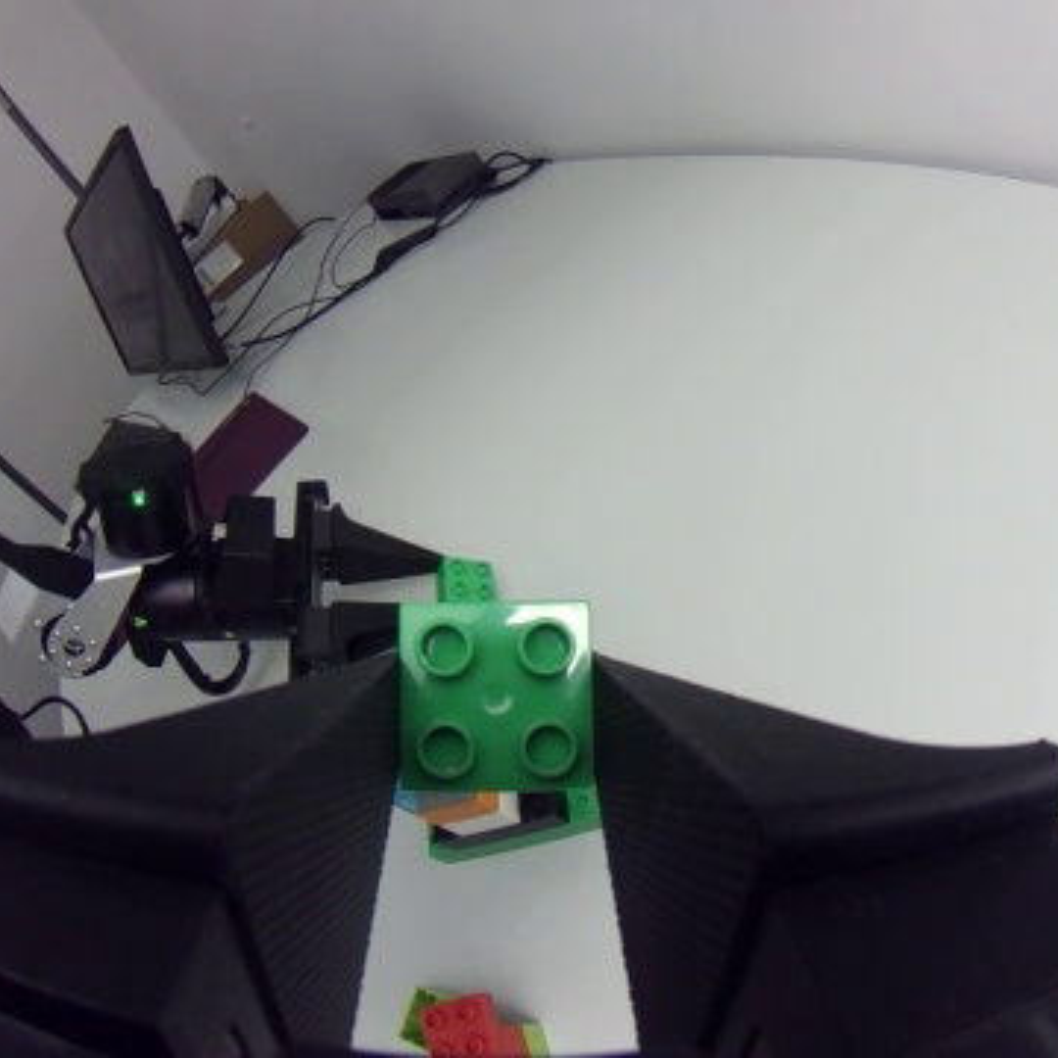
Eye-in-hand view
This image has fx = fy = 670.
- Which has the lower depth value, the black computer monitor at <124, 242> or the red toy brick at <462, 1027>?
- the red toy brick
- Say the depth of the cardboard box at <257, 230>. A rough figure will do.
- approximately 2.08 m
